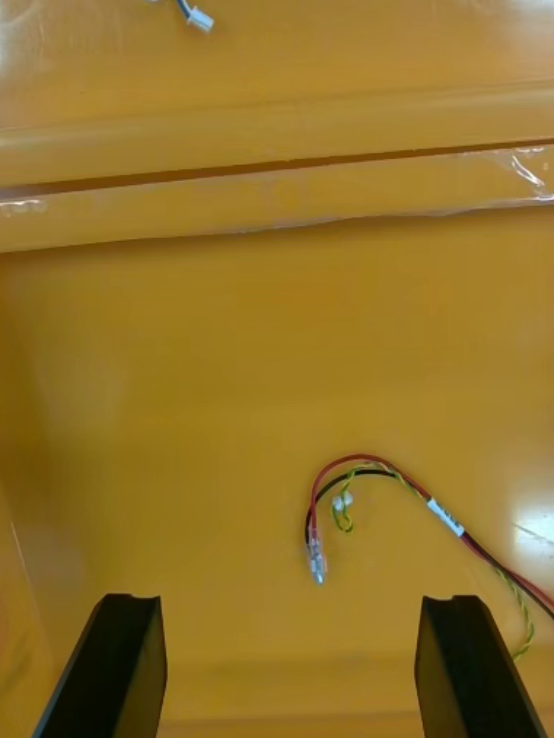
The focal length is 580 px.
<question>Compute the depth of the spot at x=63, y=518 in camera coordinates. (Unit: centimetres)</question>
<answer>28.4 centimetres</answer>
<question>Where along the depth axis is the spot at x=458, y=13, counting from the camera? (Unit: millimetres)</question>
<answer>196 millimetres</answer>
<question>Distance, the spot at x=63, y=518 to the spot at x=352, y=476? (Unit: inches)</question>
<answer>5.5 inches</answer>
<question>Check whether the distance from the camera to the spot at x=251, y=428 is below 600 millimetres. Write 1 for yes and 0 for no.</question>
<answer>1</answer>
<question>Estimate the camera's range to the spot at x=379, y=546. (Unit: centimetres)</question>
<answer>28.1 centimetres</answer>
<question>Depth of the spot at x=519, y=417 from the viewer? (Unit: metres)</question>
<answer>0.253 metres</answer>
